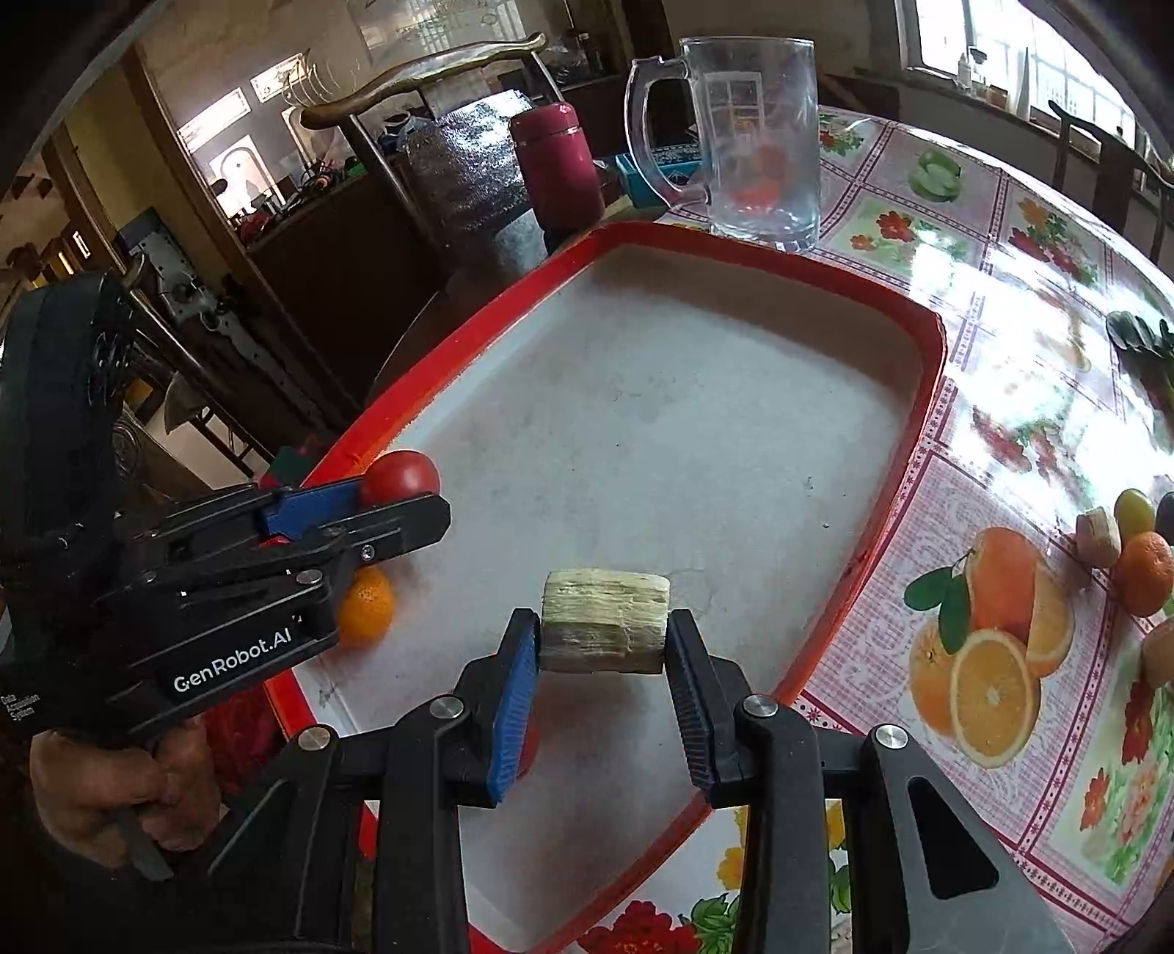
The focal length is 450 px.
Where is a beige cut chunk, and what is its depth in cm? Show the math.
Location: (605, 621)
Opposite edges: (542, 618), (666, 625)
Size in the image = √((666 − 542)² + (625 − 618)²) = 124 px
Real size ≈ 3.1 cm
Distance from the camera = focal length × real size / size in the image = 450 × 3.1 / 124 = 11.2 cm
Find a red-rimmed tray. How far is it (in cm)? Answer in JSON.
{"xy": [706, 412], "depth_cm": 18.4}
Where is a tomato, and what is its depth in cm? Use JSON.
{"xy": [401, 475], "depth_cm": 15.5}
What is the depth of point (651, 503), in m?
0.17
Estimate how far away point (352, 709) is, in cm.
14.8
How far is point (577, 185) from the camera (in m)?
0.34
